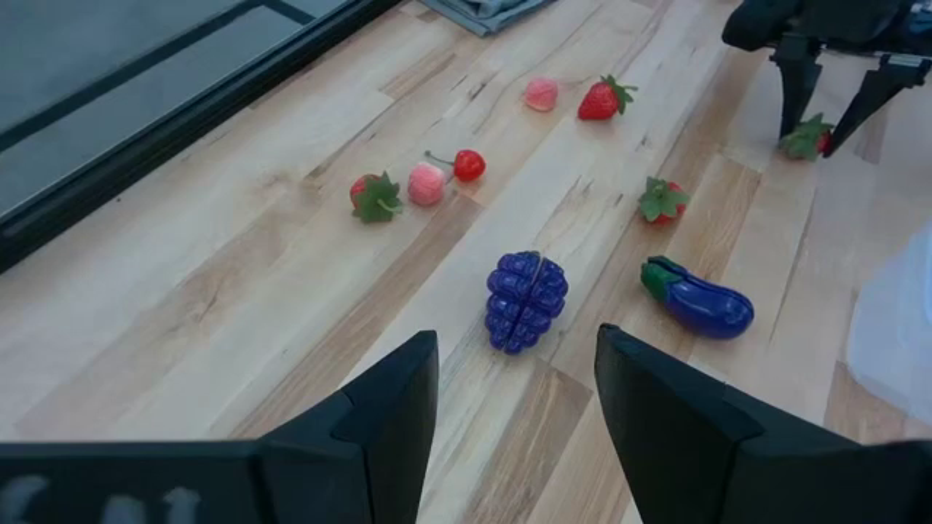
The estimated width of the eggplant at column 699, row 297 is 3 centimeters.
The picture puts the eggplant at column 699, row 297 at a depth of 30 centimeters.
